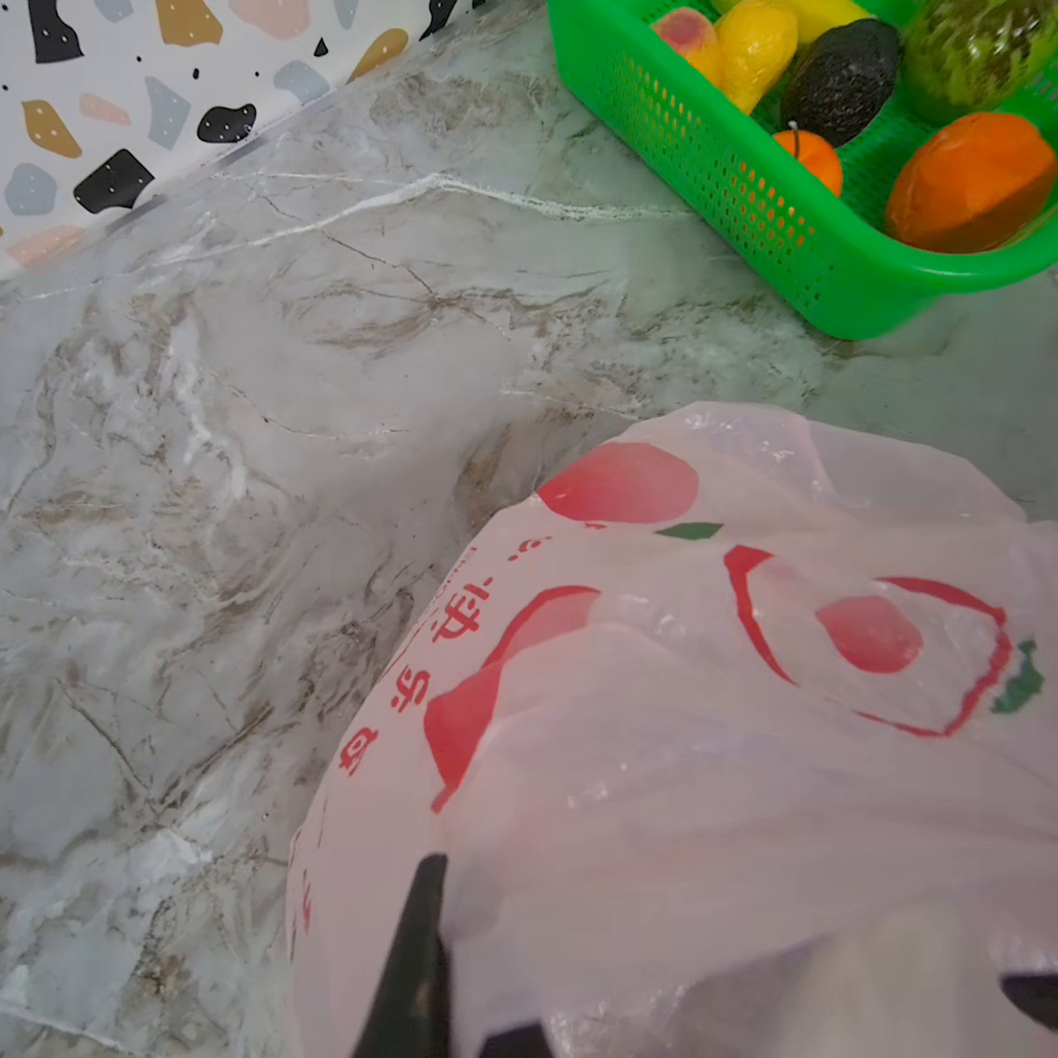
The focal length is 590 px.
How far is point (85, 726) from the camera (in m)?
0.350
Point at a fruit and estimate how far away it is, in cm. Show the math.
Location: (838, 90)
Opposite edges: (801, 58), (889, 97)
Size in pixels = √((889 - 801)² + (97 - 58)²) = 96 px
True size ≈ 5.4 cm
Depth = focal length × true size / size in pixels = 590 × 5.4 / 96 = 33.2 cm
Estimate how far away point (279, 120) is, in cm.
48.8
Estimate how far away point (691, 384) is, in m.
0.361
